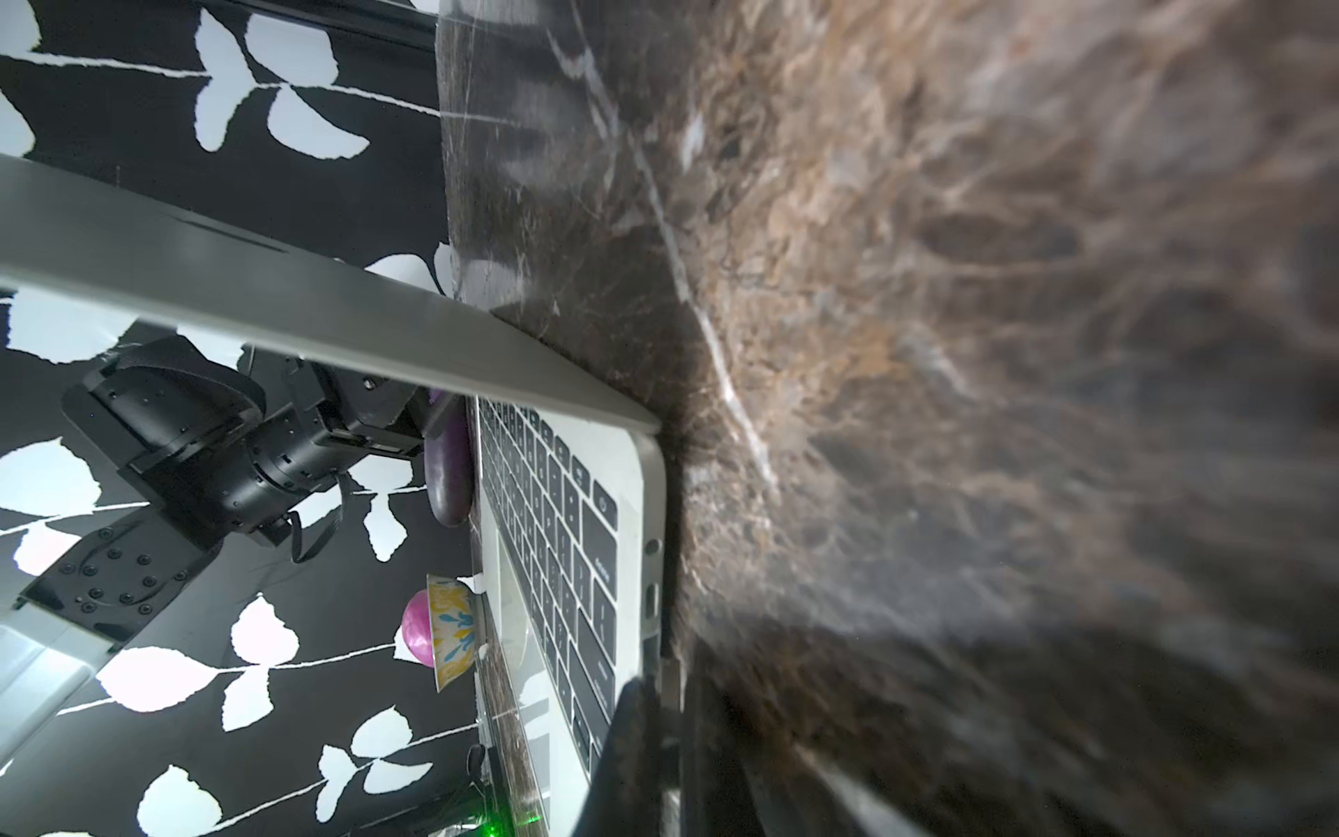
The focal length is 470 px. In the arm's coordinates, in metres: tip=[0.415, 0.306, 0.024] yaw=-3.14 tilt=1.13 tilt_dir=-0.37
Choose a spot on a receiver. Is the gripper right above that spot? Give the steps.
Receiver: pixel (671, 673)
Going straight down, the gripper lands at: (705, 684)
Gap right in the picture ~ -0.013 m
Gap up in the picture ~ -0.005 m (as if seen from straight overhead; perspective puts the point's pixel above the landing spot)
Picture right, in the arm's axes = (cos(yaw), sin(yaw)) = (cos(-3.14), sin(-3.14)) = (-1.000, -0.002)
Picture up, in the arm's axes = (-sin(yaw), cos(yaw)) = (0.002, -1.000)
Move = gap right * picture right + gap up * picture up = -0.013 * (-1.000, -0.002) + (-0.005) * (0.002, -1.000) = (0.013, 0.005) m
Goal = tip + move = (0.415, 0.306) + (0.013, 0.005) = (0.428, 0.311) m
Length of the move = sqrt(0.013**2 + 0.005**2) = 0.014 m
Lined up (within 0.02 m)? 0.014 < 0.02, so yes
